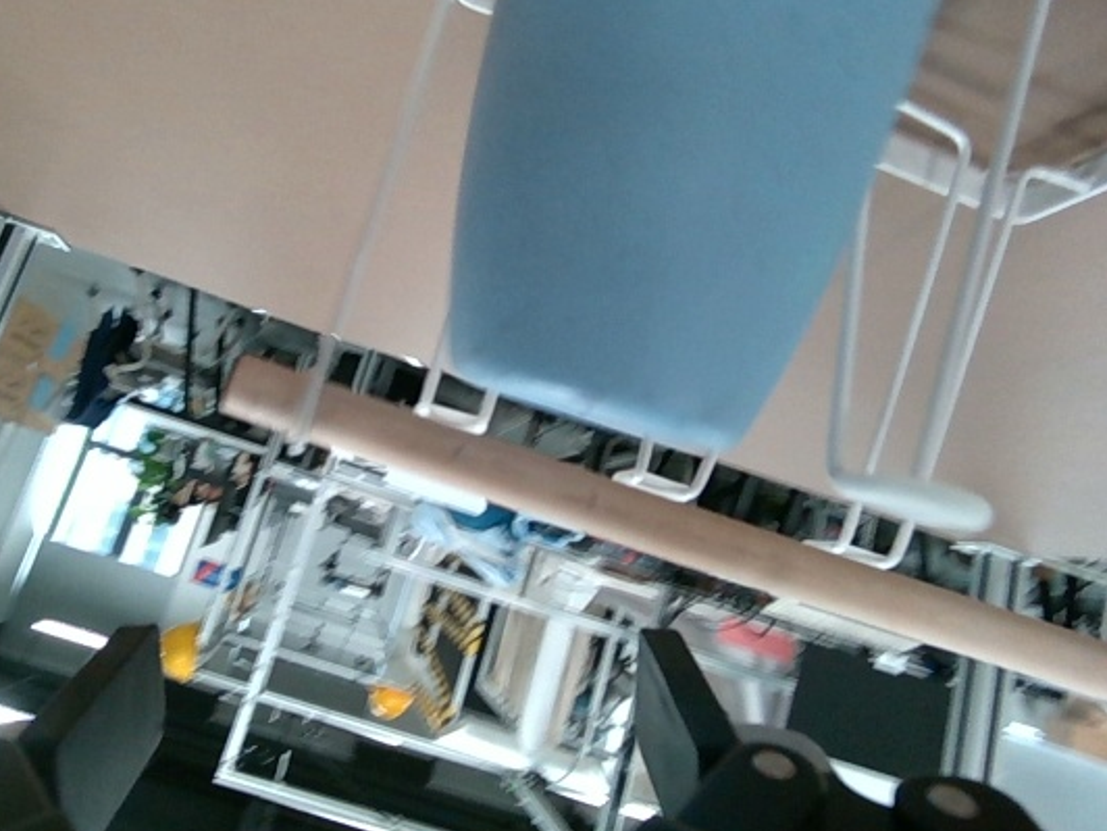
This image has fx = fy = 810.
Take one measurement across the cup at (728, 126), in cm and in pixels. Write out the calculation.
Physical size ≈ 6.7 cm
Edge pixels: (483, 59), (874, 167)
Size in the image = √((874 − 483)² + (167 − 59)²) = 406 px
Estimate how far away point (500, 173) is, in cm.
13.2
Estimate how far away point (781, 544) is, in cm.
18.6
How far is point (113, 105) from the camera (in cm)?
48.0
